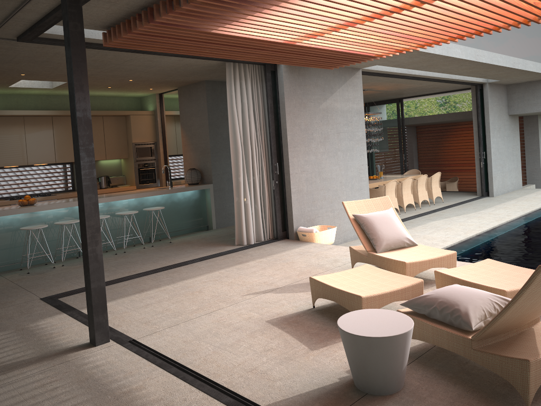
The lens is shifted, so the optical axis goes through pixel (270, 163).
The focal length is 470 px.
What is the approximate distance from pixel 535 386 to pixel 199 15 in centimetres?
369

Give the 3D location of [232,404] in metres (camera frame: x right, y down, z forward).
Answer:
(-0.23, 1.44, 2.79)

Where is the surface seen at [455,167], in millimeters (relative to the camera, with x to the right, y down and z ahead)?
(7424, 163, 18772)

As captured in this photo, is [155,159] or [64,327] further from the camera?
[155,159]

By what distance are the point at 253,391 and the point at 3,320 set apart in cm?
304

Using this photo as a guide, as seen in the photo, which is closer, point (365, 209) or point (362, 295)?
point (362, 295)

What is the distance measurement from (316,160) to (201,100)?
9.05 ft

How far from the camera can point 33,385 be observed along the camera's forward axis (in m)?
3.22

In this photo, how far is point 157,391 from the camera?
3.01 meters

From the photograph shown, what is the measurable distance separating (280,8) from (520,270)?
3218mm

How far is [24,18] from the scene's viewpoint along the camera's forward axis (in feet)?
14.9

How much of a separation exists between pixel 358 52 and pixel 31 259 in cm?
550

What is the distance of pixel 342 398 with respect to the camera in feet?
9.24

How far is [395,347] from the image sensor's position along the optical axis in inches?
108

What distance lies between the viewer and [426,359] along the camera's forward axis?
10.6ft

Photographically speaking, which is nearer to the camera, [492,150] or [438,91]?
[492,150]

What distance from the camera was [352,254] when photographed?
5.58 m

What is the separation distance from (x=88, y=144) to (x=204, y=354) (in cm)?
191

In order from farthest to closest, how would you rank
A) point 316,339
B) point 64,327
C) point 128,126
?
point 128,126
point 64,327
point 316,339

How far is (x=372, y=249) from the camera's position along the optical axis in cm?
533

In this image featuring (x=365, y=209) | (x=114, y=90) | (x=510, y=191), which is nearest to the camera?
(x=365, y=209)

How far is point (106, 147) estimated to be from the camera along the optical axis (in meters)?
10.1

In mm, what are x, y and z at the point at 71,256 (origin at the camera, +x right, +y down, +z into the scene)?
(-3202, 1494, 7516)
